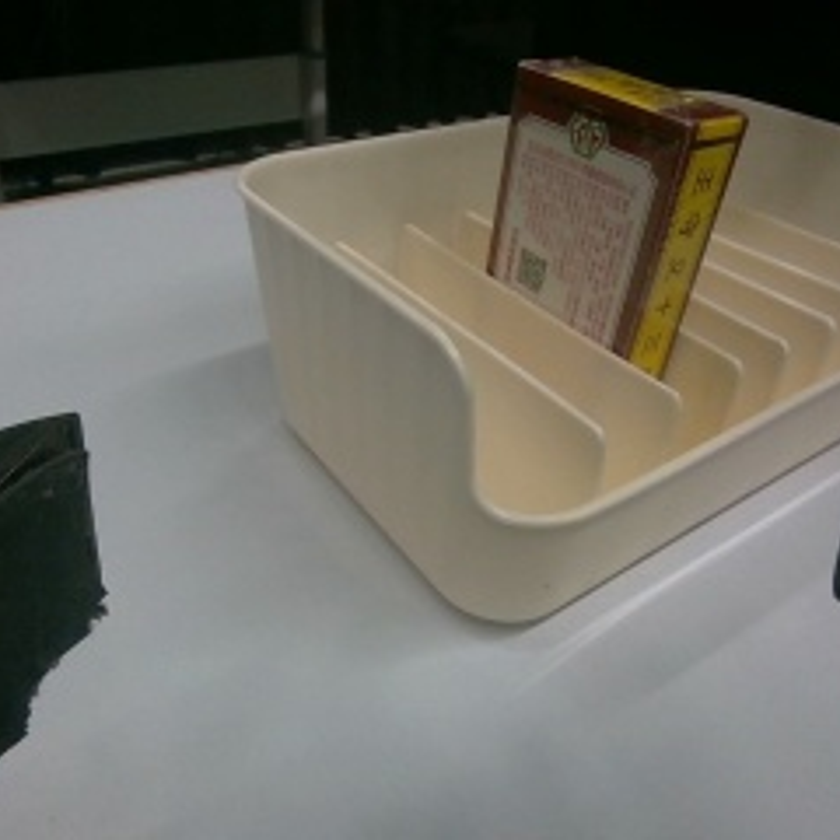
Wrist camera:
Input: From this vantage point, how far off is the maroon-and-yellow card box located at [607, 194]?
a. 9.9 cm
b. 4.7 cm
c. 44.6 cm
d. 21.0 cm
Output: d
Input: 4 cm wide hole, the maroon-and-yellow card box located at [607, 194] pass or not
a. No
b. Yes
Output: a
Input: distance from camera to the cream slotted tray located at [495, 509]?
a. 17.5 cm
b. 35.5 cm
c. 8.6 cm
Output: a
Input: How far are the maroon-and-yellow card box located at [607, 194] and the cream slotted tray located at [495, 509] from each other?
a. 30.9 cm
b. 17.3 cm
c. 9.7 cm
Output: c
